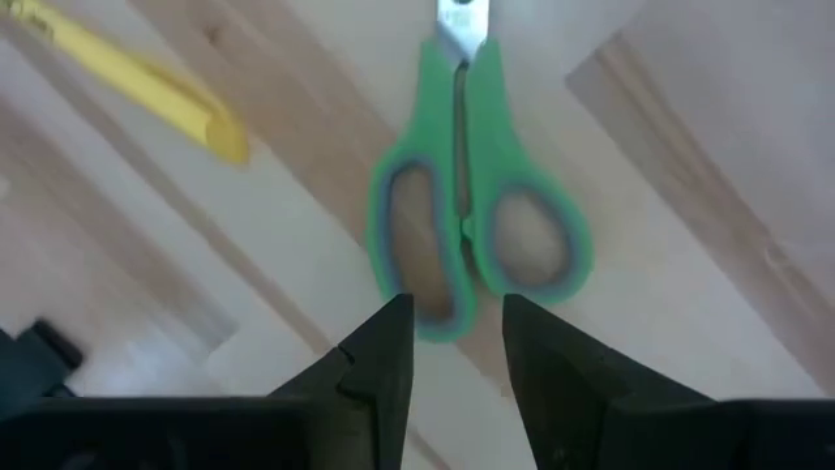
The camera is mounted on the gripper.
### Does the end effector have to travel left to line up with the yellow highlighter?
yes

### How far forward along the tool axis does the scissors near (462, 50) sit relative to the gripper's fingertips? No need to be exact.
5 centimetres

### how far left right up down to get on the scissors near (462, 50)
No need to be exact.
right 0 centimetres / up 6 centimetres

### Give the up/down error between the gripper's forward axis and the yellow highlighter, measured in the wrist camera view. No need to be exact.
up 5 centimetres

### What is the remaining forward travel for the fingers to reach the yellow highlighter? No need to be exact.
5 centimetres

